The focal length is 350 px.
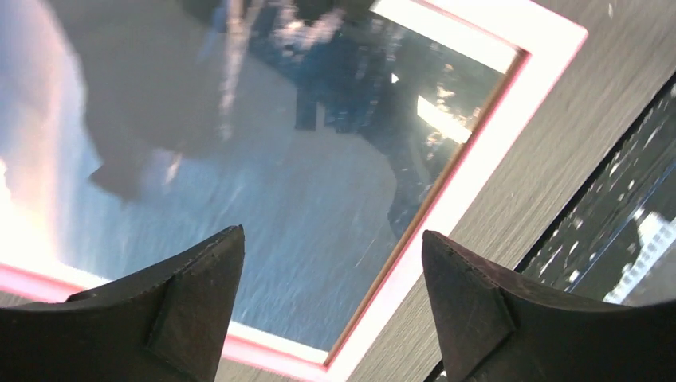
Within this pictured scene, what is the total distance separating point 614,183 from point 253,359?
40.8 centimetres

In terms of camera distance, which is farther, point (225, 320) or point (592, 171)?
point (592, 171)

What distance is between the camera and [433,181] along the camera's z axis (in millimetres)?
222

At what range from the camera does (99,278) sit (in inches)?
11.72

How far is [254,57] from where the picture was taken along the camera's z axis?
0.20m

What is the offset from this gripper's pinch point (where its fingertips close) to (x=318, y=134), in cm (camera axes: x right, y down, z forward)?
(-1.0, -5.5, 6.5)

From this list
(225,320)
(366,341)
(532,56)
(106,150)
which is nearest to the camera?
(225,320)

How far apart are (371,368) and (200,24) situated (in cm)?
35.7

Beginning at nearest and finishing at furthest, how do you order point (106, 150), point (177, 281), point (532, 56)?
point (177, 281) → point (532, 56) → point (106, 150)

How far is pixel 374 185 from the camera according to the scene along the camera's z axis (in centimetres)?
22.8

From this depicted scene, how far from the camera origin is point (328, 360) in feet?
1.05

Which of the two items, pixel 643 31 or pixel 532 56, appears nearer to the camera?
pixel 532 56

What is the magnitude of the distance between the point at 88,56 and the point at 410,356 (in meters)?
0.39

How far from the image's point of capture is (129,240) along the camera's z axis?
274 millimetres

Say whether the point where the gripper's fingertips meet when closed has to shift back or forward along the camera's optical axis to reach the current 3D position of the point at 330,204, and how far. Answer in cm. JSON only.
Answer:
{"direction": "forward", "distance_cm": 8.8}

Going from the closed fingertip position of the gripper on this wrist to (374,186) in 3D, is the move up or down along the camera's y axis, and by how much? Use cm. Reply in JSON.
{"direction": "up", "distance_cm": 2.2}

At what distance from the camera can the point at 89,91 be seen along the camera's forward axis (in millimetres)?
221

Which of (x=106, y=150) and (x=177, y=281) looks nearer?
(x=177, y=281)

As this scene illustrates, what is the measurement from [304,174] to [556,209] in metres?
0.28

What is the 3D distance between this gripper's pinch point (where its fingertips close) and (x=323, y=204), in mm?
90

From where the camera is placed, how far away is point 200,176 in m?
0.24

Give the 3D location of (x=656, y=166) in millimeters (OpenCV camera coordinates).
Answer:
(338, -28, 362)

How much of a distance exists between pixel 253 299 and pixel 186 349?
7.91 inches

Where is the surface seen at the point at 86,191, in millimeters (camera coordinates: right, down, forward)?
(-190, -1, 258)

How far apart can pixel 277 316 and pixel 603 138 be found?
1.204 ft

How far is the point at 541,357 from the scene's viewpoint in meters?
0.06

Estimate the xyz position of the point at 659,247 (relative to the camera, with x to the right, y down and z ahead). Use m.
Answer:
(0.360, 0.061, 0.381)
